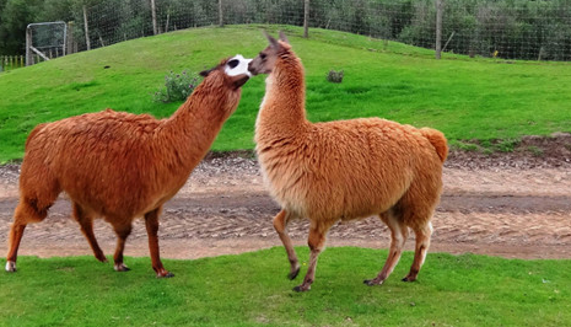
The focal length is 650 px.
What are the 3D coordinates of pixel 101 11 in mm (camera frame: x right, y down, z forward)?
(-9125, -7511, 31566)

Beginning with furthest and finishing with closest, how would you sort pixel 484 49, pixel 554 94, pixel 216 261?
pixel 484 49
pixel 554 94
pixel 216 261

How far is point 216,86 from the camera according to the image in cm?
762

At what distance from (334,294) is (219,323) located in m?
1.51

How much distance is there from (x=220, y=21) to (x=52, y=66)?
6.93m

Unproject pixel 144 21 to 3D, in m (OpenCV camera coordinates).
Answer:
(-6.45, -6.48, 29.19)

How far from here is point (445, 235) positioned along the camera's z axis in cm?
1062

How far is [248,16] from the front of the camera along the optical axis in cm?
2880

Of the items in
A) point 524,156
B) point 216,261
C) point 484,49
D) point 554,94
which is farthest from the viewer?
point 484,49

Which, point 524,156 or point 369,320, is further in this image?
point 524,156

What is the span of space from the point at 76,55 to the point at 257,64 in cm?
1863

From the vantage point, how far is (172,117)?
25.8ft

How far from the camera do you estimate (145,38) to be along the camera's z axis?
2571 cm

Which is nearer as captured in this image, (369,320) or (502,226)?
(369,320)

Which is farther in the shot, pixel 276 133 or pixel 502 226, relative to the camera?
pixel 502 226

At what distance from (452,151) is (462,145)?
1.02 feet

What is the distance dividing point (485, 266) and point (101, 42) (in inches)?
958

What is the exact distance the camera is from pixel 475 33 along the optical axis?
25.1 meters

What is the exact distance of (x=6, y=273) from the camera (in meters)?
8.06

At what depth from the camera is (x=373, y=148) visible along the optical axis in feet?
24.4

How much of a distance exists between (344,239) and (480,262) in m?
2.57

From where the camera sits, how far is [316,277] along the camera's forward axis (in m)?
8.11

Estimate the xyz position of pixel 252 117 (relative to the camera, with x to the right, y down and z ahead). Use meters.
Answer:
(-0.90, -1.24, 17.39)
